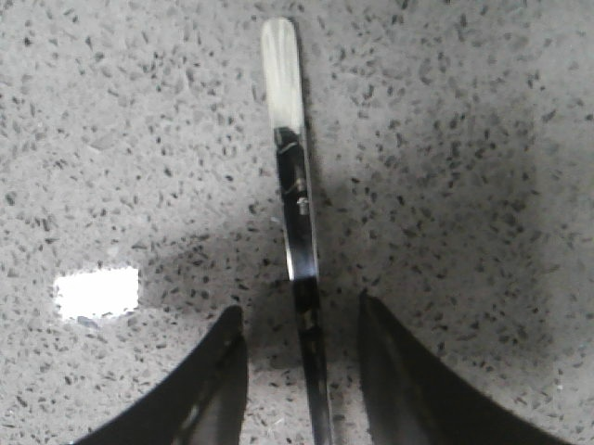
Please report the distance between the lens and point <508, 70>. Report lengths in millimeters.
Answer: Around 114 mm.
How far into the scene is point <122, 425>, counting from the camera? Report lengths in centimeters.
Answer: It's about 6.7 cm away.
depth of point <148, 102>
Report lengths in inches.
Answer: I'd say 4.7 in.
